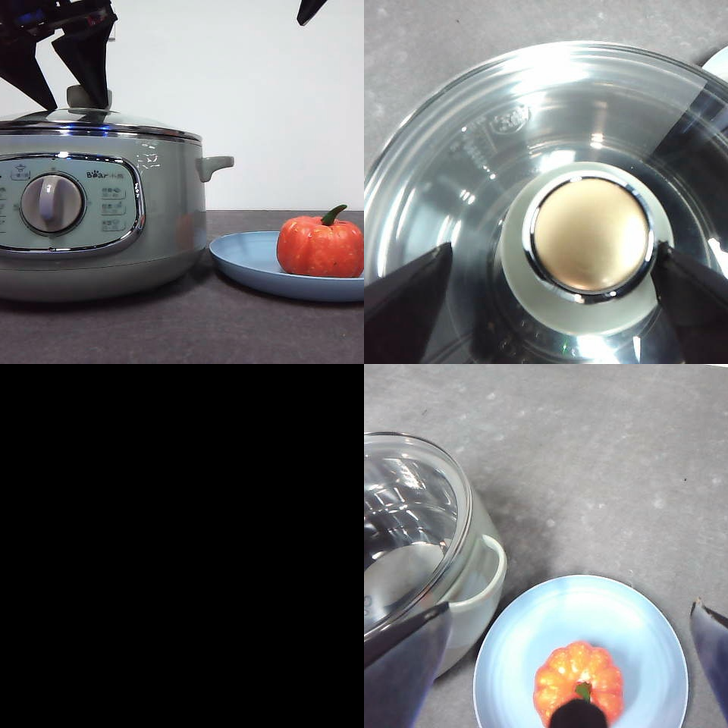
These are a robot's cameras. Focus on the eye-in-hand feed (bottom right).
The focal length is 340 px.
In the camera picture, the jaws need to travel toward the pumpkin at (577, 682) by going down.
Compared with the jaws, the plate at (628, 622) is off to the right.
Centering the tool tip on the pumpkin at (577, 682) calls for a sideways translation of 0.004 meters to the right.
